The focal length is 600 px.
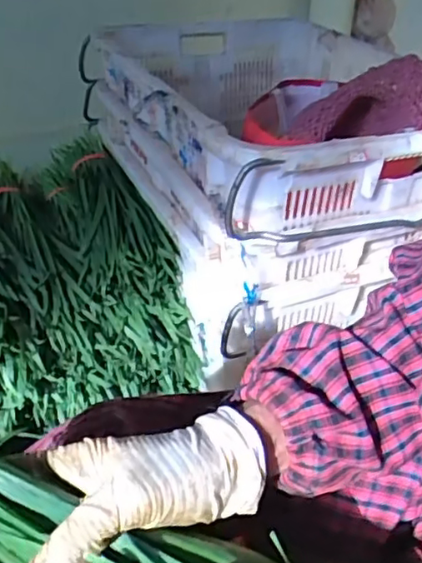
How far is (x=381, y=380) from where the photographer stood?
1.256 feet

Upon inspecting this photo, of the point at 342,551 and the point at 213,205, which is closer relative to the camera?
the point at 342,551

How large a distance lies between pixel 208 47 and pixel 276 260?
667 millimetres

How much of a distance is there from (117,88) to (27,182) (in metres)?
0.25

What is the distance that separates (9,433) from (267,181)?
0.57 m

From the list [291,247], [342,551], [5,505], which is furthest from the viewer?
[291,247]

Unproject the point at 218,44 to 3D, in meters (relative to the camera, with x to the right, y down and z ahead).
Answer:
(0.016, -0.487, 1.216)

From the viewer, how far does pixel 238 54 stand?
1248 mm

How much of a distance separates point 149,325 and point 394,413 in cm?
61.9

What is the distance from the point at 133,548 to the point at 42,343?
648mm

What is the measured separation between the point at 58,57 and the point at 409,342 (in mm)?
1240

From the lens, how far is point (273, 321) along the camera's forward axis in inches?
31.20

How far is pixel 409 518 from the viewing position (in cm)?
44.8

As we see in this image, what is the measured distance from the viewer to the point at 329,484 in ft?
1.21

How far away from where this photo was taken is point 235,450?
1.092 ft

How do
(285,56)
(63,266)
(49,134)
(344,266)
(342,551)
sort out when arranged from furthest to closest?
1. (49,134)
2. (285,56)
3. (63,266)
4. (344,266)
5. (342,551)

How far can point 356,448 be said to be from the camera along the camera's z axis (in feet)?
1.18

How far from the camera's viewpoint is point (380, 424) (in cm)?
38.9

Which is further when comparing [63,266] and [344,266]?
[63,266]

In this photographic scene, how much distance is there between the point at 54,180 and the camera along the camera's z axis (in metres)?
1.15

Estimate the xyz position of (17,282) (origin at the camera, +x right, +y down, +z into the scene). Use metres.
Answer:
(-0.290, 0.001, 0.929)

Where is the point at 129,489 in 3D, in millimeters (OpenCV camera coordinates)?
(-39, 100, 302)

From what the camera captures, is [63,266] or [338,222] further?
[63,266]
